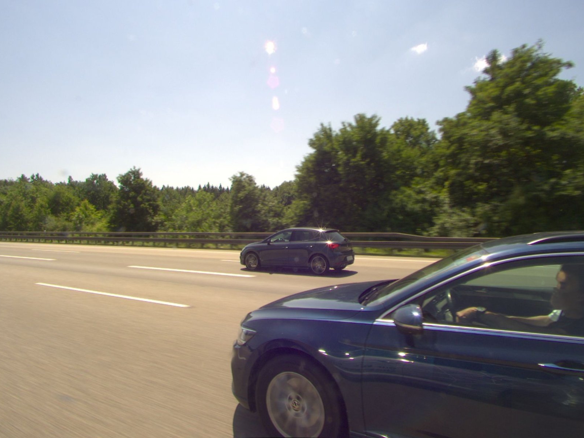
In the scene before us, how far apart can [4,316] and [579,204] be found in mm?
24239

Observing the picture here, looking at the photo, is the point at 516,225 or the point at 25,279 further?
the point at 516,225

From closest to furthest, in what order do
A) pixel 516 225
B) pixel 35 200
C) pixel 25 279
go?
pixel 25 279
pixel 516 225
pixel 35 200

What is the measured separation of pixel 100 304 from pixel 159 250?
55.4ft

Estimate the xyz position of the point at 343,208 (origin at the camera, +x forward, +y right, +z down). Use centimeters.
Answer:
(2690, 386, -77)

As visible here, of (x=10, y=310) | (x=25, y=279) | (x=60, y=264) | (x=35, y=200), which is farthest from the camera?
(x=35, y=200)

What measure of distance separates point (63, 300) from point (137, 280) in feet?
9.24

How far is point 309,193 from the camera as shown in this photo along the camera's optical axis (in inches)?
1242

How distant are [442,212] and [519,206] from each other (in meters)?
4.59

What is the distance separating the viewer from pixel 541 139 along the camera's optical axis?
821 inches

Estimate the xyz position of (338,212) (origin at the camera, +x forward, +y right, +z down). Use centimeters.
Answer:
(2735, 358, -44)

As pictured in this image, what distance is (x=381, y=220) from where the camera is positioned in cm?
2383

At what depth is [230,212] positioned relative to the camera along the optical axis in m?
35.4

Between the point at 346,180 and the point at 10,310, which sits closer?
the point at 10,310

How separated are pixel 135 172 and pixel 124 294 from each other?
34295 mm

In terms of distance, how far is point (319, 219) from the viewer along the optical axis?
26.5 meters

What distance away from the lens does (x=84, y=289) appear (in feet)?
28.4

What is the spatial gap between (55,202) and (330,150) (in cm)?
4740

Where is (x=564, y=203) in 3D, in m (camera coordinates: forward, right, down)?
(20.98, 15.70, -0.82)

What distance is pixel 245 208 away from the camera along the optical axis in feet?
99.4

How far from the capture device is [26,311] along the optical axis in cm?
632

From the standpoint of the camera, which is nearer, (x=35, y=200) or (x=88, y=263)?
(x=88, y=263)

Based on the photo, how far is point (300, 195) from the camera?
106 feet
